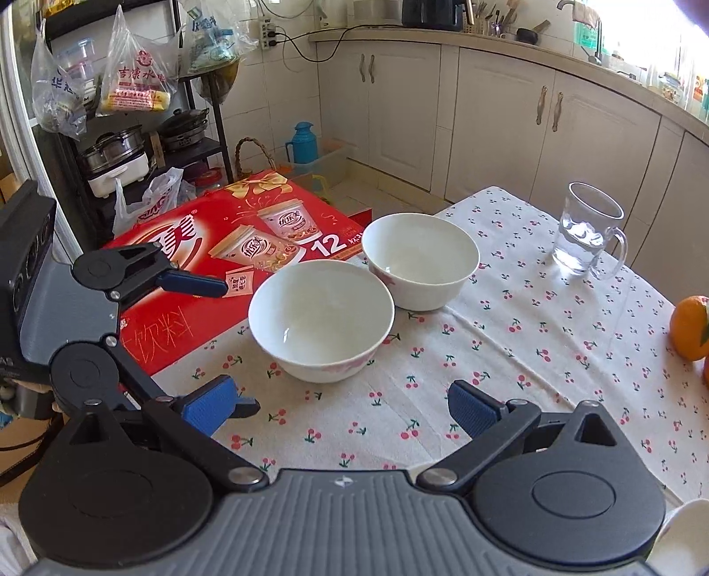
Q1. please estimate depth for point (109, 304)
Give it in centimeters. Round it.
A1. 17 centimeters.

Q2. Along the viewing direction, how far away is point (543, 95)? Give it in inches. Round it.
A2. 30 inches.

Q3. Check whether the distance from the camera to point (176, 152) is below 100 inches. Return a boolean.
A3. True

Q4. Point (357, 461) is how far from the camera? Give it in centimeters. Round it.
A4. 21 centimeters.

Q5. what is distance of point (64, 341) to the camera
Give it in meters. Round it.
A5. 0.13 meters.

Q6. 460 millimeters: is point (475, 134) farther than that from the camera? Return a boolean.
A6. True

